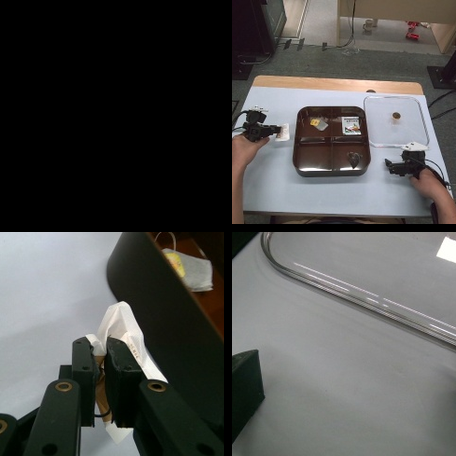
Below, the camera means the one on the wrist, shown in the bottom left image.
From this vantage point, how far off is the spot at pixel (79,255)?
7.2 in or so.
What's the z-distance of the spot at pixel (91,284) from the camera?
Depth: 7.0 in.
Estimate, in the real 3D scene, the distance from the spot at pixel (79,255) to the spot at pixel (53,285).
About 1.7 in, straight-line.
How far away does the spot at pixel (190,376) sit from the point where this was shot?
It's about 5.8 in away.
